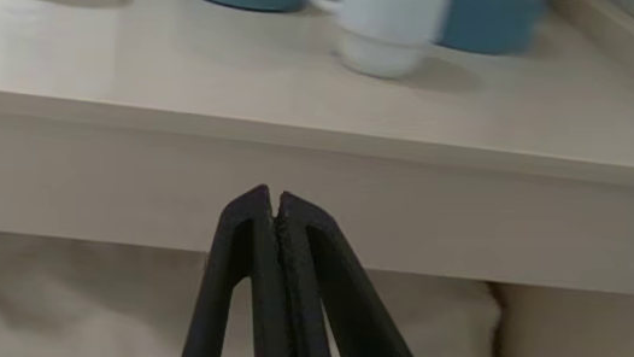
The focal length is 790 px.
Check if point 176,145 is closer to camera than the cup seen at 387,9.
Yes.

distance from camera to point 93,94?
~47.9 centimeters.

Which sits in front relative to the camera, point 353,88 or point 28,245?
Point 353,88.

Say how far point 551,274 is from the cup seen at 387,9.
~22.1 centimeters.

How far into the scene is point 17,217, counting from the camera?
~50.5 centimeters.

